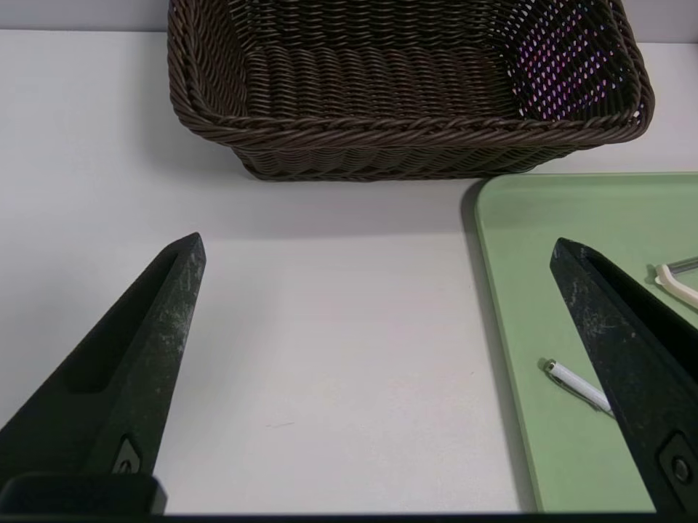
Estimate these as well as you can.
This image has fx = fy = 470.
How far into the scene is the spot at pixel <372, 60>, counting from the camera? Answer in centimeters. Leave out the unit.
40.4
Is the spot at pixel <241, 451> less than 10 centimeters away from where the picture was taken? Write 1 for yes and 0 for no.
0
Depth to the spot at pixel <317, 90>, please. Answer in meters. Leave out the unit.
0.382
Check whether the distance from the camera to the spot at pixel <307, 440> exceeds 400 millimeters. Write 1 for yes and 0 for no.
0
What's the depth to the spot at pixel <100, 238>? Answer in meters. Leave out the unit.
0.325
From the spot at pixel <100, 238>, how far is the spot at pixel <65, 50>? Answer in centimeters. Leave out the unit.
19.1
